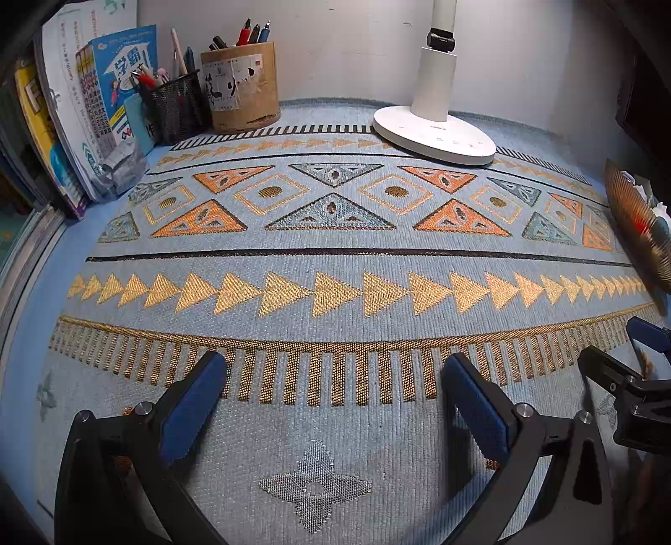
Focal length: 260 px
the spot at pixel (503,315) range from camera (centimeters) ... 12.8
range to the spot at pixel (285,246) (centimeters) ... 15.9
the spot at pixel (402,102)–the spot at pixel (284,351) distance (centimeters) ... 38.6
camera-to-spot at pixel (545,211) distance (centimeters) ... 19.4
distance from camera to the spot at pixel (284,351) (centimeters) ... 11.8
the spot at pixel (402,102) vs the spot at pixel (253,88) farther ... spot at pixel (402,102)
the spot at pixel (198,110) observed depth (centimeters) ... 27.4
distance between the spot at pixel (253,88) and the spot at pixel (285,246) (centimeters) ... 23.1
